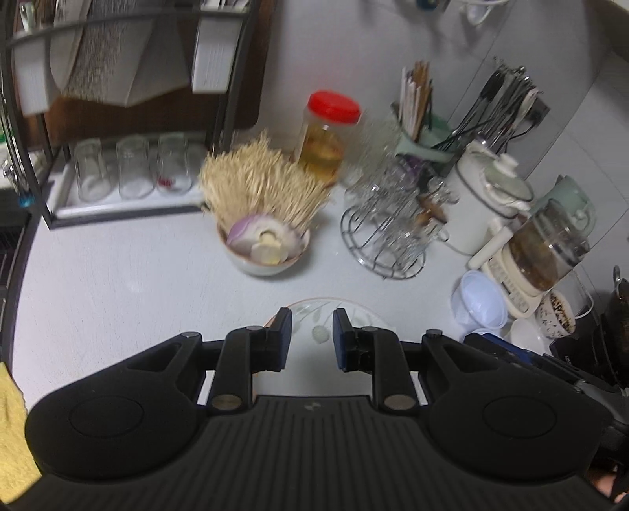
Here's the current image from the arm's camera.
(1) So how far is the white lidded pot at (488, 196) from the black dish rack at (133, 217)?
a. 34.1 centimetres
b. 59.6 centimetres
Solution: b.
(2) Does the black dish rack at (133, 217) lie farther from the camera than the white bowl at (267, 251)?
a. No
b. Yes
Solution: b.
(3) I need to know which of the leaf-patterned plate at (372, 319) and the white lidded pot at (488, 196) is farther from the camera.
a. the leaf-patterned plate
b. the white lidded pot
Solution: b.
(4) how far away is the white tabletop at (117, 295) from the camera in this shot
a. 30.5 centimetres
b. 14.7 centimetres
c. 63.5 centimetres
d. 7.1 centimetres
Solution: a.
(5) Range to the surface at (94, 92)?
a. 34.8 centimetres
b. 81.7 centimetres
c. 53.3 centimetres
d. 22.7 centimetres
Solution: d.
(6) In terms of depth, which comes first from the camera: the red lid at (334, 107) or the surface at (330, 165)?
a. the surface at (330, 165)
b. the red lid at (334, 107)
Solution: b.
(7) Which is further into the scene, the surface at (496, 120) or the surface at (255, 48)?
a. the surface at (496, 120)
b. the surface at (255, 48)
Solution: a.
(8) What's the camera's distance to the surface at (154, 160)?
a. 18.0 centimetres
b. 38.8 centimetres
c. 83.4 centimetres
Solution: b.
